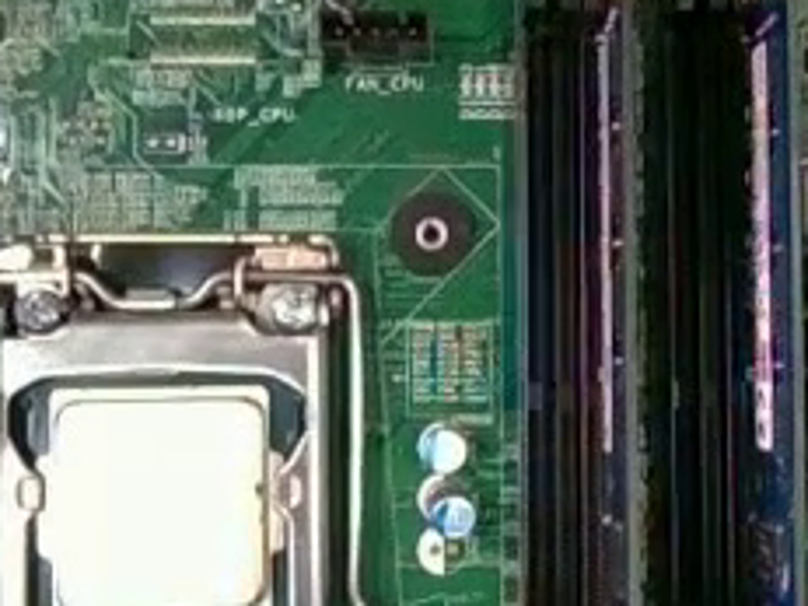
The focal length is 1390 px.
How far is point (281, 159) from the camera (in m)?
0.200
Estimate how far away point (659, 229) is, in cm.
19.6
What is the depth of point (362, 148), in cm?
20.1
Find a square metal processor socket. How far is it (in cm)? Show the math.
Pixel: (155, 471)
Endpoints: (43, 507), (267, 507)
Apparent size = 267 - 43 = 224 px
Actual size: about 3.1 cm
Depth = focal length * actual size / apparent size = 1390 * 3.1 / 224 = 19.2 cm
